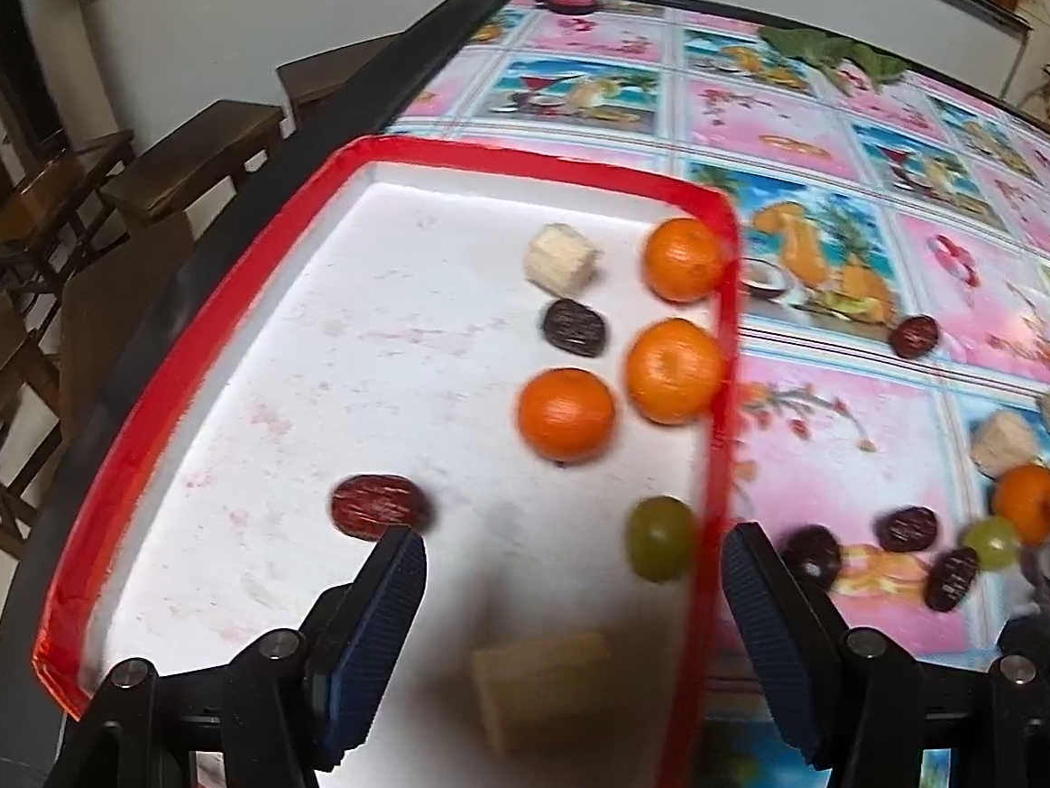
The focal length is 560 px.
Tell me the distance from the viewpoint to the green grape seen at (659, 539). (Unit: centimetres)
Somewhere near 15.9 centimetres.

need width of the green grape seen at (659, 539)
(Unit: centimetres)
Somewhere near 2.1 centimetres.

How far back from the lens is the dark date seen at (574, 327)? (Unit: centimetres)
The dark date seen at (574, 327) sits about 21.0 centimetres away.

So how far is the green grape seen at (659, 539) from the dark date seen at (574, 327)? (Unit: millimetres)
Best guess: 89 millimetres.

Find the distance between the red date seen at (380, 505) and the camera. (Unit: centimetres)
Close to 16.1 centimetres.

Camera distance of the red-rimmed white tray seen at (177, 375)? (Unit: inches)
The red-rimmed white tray seen at (177, 375) sits about 7.0 inches away.

